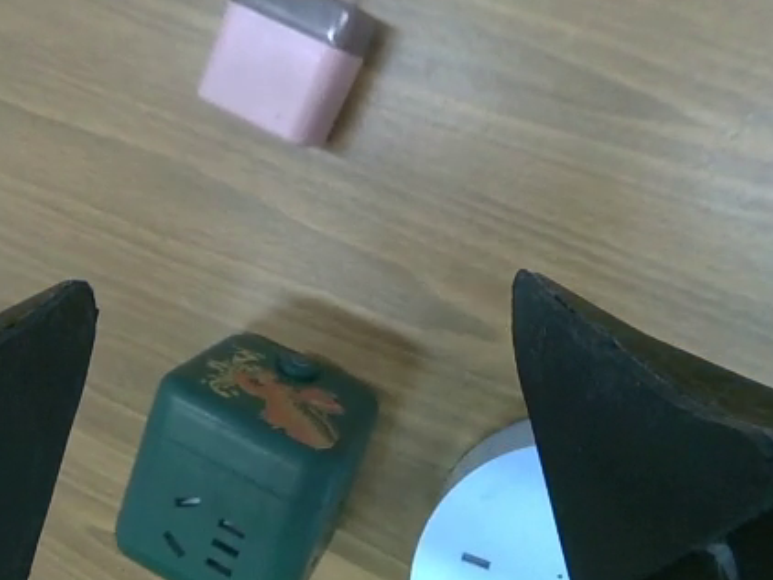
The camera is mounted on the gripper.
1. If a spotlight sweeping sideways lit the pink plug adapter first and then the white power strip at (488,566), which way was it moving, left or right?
right
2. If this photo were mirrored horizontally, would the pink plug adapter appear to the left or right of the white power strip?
right
